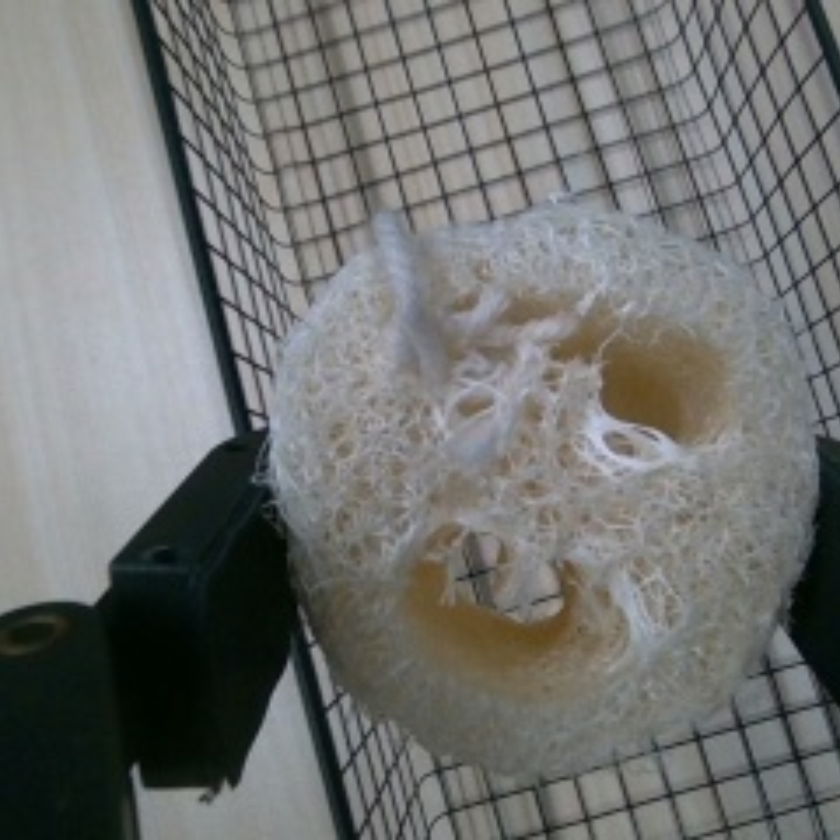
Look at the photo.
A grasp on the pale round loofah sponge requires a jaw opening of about 2.2 in.
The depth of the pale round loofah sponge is 3.0 in.
